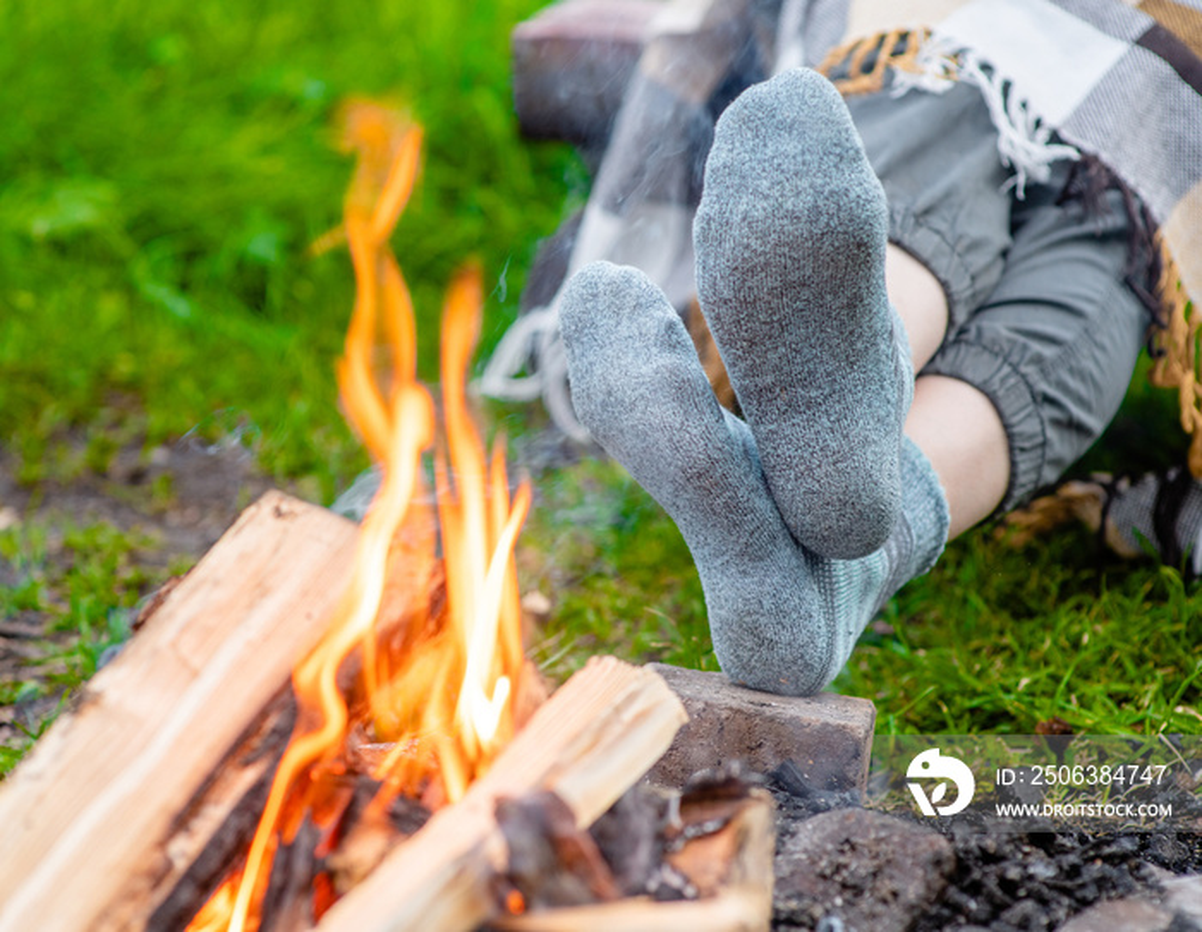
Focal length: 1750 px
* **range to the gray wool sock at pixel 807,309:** 87.3 centimeters
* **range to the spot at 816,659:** 94.9 centimeters
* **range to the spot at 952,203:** 109.4 centimeters
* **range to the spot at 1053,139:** 112.4 centimeters
